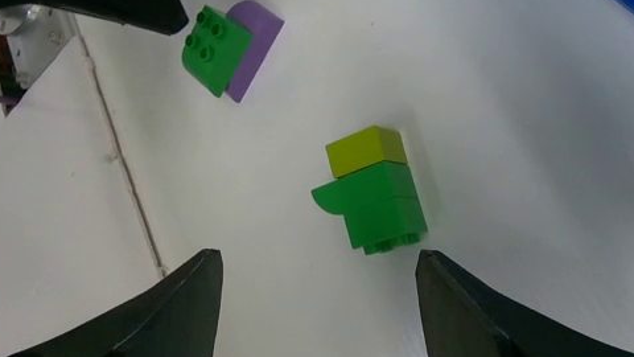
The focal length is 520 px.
1. A curtain drawn across the picture starting from the right side would cover which first, the purple brick @ [248, 13] or the yellow brick @ [373, 146]?
The yellow brick.
2. Looking at the front of a transparency of this image, is the yellow brick @ [373, 146] on the left or right of the purple brick @ [248, 13]?
Right.
3. Would the centre of the photo get closer to the green brick @ [217, 44] if the green brick @ [217, 44] were nudged slightly rightward?
Yes.
